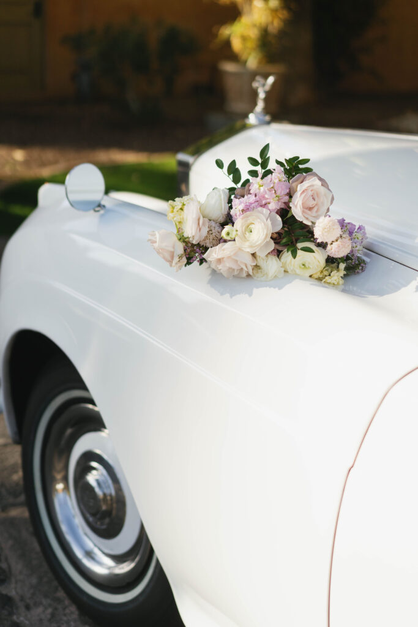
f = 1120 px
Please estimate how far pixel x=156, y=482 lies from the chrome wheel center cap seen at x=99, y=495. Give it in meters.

0.34

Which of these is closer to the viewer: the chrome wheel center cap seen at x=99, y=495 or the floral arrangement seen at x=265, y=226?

floral arrangement

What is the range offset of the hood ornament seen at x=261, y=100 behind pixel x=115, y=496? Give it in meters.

0.85

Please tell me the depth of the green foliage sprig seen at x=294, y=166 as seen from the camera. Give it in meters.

2.00

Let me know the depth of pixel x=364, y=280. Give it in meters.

1.95

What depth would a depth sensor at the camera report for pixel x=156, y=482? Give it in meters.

1.99

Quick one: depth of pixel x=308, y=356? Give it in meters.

1.76

